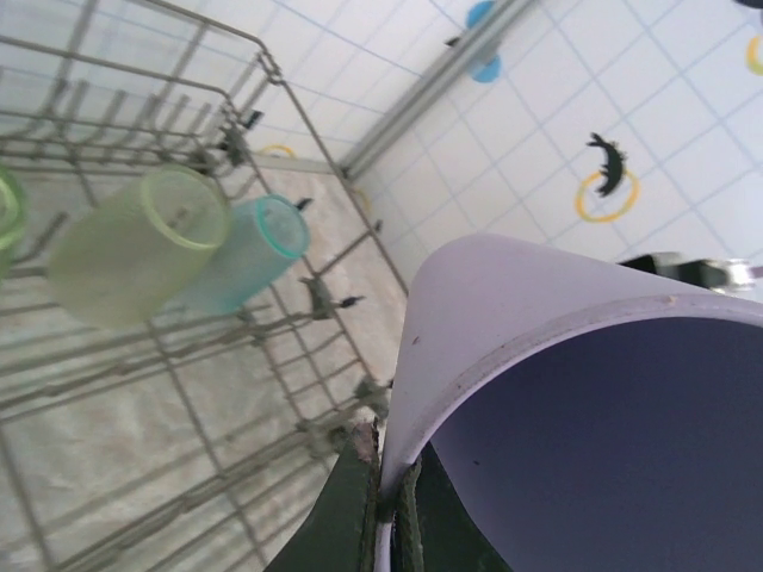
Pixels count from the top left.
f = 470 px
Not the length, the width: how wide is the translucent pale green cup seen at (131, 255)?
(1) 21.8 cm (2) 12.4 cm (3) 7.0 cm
(3)
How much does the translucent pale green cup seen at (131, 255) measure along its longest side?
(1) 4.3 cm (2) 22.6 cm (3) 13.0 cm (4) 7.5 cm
(3)
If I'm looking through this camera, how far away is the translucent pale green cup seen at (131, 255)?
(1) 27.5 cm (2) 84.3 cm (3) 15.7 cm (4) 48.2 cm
(1)
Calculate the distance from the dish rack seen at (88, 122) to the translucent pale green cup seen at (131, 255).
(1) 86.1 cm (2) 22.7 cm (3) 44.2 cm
(2)
